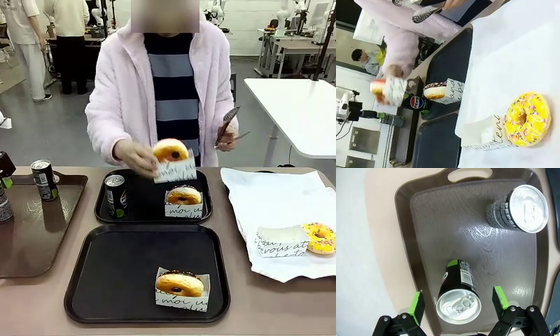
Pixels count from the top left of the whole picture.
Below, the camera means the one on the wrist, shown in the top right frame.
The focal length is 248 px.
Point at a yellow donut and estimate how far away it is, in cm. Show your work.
Position in the image: (529, 119)
Endpoints: (528, 92), (528, 146)
Span in pixels = 146 - 92 = 54 px
Physical span ≈ 8.8 cm
Depth = focal length * physical span / span in pixels = 248 * 8.8 / 54 = 40.4 cm
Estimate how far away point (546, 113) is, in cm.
36.3
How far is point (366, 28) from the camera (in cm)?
369.6
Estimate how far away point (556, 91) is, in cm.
37.2
